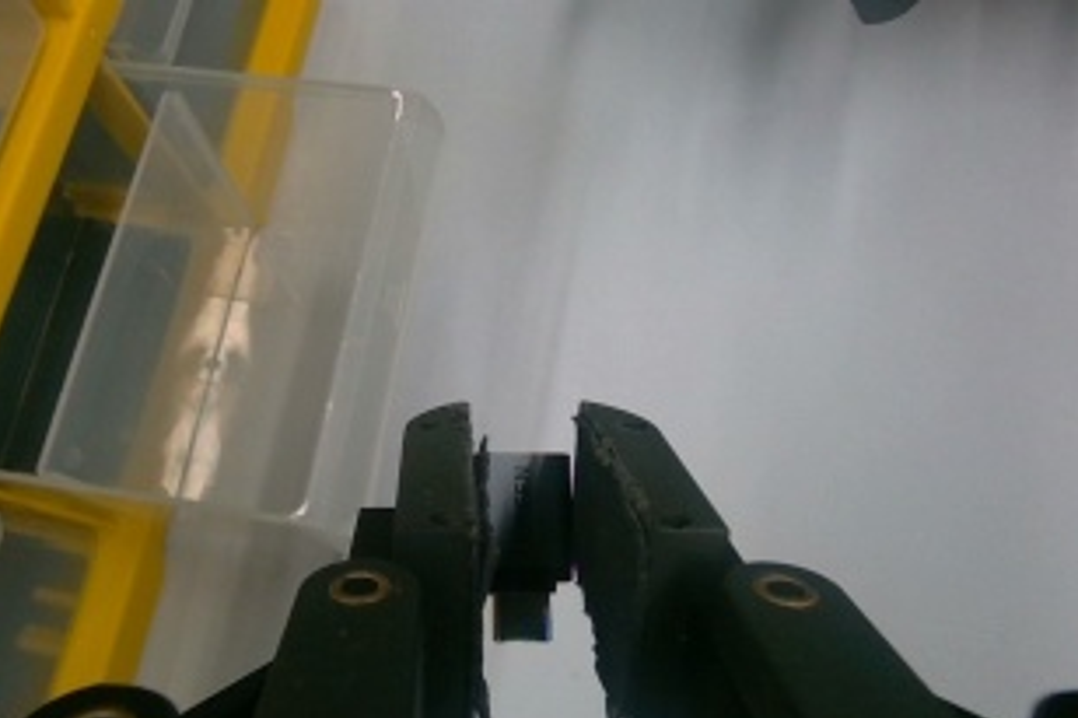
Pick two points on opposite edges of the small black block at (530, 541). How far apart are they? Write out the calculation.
Physical size ≈ 2.3 cm
Edges: (524, 454), (537, 639)
Apparent size = √((537 − 524)² + (639 − 454)²) = 185 px
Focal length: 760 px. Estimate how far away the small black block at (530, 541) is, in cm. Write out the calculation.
Distance = focal length × physical size ÷ apparent size = 760 × 2.3 ÷ 185 = 9.4 cm
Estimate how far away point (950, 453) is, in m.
0.27
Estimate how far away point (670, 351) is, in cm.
28.6
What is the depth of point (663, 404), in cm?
28.1
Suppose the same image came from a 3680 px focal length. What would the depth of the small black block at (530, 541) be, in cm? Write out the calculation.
Distance = focal length × physical size ÷ apparent size = 3680 × 2.3 ÷ 185 = 45.8 cm
